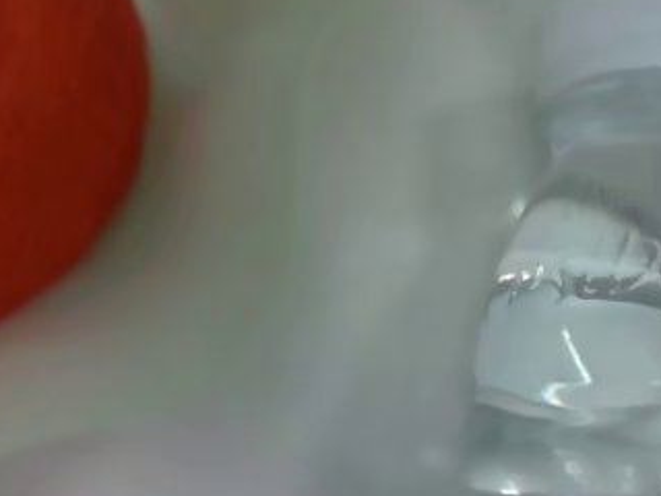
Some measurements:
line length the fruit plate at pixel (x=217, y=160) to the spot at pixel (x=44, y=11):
46 mm
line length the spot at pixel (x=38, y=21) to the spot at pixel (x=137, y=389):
68 mm
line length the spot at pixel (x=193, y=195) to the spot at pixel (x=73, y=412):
44 mm
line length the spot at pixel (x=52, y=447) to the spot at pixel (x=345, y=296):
59 mm
